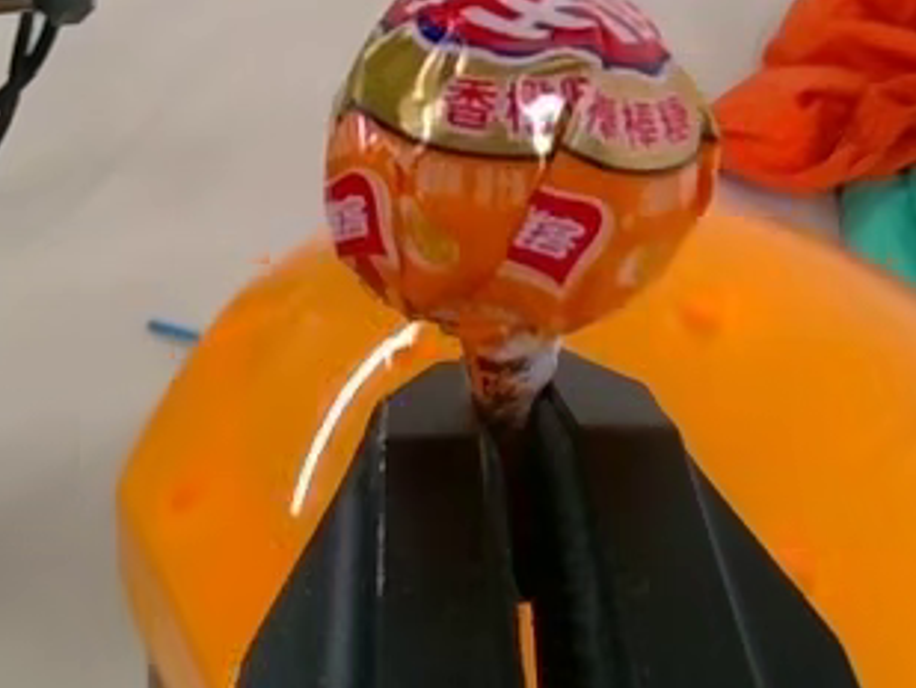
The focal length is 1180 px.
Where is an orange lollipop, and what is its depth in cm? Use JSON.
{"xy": [523, 146], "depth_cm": 7.4}
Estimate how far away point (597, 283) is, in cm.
7.8
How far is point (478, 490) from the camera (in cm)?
7.5
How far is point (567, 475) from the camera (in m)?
0.077
